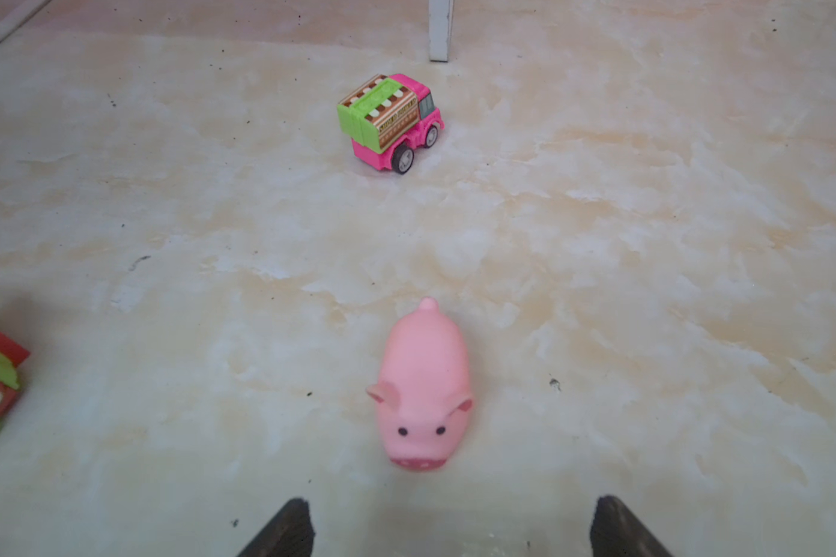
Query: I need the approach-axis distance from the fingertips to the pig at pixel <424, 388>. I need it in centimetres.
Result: 3.6 cm
